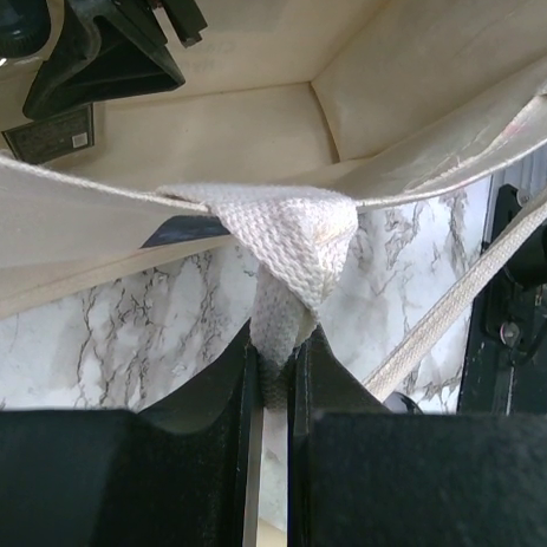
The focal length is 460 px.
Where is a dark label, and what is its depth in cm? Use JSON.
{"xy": [62, 134], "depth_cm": 27.7}
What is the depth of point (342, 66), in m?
0.40
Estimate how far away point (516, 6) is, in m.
0.27
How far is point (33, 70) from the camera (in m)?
0.21
